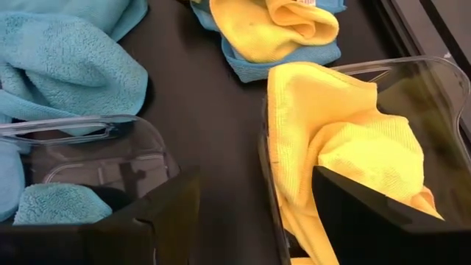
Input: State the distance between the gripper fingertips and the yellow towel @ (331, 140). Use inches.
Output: About 4.5 inches from the yellow towel @ (331, 140).
